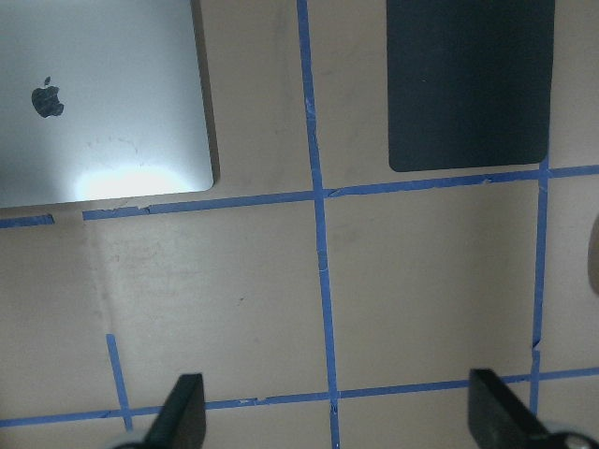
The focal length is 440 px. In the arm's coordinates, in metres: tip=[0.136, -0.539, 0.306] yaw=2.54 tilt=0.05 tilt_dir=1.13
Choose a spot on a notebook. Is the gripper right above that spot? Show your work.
Notebook: at (93, 93)
Spot straight below the gripper: (310, 232)
Gap right in the picture ≈ -0.211 m
Gap up in the picture ≈ 0.148 m
Picture right, in the arm's axes = (cos(yaw), sin(yaw)) = (cos(2.54), sin(2.54)) = (-0.824, 0.566)
Picture up, in the arm's axes = (-sin(yaw), cos(yaw)) = (-0.566, -0.824)
Move = gap right * picture right + gap up * picture up = -0.211 * (-0.824, 0.566) + 0.148 * (-0.566, -0.824) = (0.090, -0.241) m
New position = tip + move = (0.136, -0.539) + (0.090, -0.241) = (0.226, -0.780) m
Distance to move = sqrt(0.090^2 + (-0.241)^2) = 0.257 m
Lined up (within 0.02 m)? 0.257 >= 0.02, so no
